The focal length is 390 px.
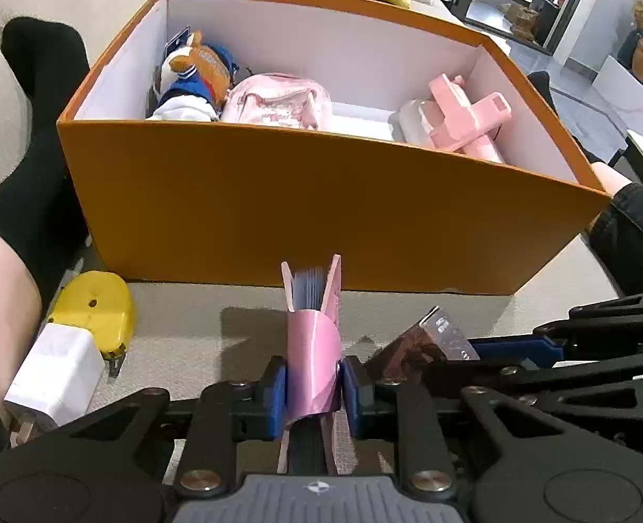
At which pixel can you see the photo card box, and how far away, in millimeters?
(426,342), 180 millimeters

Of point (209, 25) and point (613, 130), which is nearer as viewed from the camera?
point (209, 25)

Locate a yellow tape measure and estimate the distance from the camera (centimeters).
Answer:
(91, 304), 20.1 centimeters

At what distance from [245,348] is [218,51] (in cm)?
24.2

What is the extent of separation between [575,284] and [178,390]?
0.351m

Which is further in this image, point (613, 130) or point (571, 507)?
point (613, 130)

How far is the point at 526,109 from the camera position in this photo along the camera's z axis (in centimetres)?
26.9

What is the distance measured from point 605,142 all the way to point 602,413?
2.268 m

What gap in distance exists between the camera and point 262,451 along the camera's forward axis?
0.612 ft

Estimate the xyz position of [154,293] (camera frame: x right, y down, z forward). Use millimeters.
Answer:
(-104, 19, 230)

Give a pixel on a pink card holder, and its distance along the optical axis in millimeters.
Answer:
(312,342), 139 millimeters

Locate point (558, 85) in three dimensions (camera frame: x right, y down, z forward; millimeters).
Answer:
(1491, -1118, 1987)

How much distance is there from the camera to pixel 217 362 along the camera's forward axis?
0.214 meters

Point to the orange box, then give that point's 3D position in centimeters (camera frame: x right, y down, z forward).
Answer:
(315, 215), at (-0.3, -2.3, 19.4)

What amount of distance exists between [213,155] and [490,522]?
0.512 feet

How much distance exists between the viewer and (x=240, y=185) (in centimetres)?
17.3

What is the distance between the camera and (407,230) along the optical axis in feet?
0.687

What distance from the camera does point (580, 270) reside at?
34.1cm

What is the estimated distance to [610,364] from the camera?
0.106 meters

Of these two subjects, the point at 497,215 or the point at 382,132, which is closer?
the point at 497,215

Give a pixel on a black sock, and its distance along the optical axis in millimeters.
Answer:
(29,159), 217 millimeters

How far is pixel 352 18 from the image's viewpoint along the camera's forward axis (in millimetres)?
299
